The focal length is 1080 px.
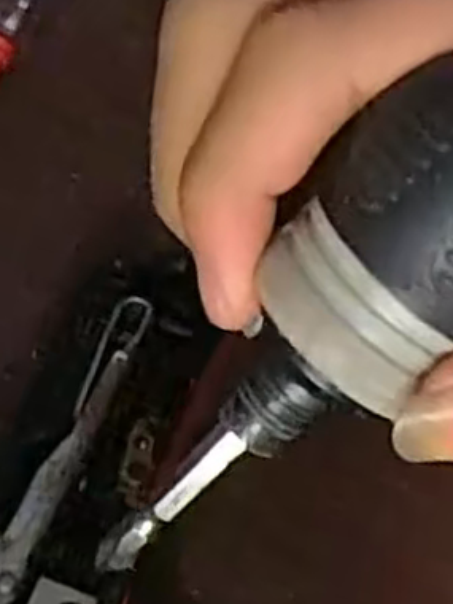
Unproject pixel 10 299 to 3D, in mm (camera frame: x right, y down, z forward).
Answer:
(-51, -1, 252)

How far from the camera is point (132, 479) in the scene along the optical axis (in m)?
0.219

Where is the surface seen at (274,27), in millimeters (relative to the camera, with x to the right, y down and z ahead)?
(7, -39, 154)

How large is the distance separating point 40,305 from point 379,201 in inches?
4.71

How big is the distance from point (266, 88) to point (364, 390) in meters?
0.045

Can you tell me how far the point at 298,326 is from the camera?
15.6 centimetres

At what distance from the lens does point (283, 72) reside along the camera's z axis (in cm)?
15.3

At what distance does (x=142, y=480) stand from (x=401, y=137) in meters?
0.099

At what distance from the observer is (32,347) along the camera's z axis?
245 mm

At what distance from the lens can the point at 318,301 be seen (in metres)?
0.155

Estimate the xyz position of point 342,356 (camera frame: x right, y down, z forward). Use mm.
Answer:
(16, 8, 154)

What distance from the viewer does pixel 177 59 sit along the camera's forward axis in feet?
0.560

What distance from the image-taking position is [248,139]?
15.5cm

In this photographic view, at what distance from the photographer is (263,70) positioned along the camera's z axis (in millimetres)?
154

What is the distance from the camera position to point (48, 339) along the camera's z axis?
24.4cm

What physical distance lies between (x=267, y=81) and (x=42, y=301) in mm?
111
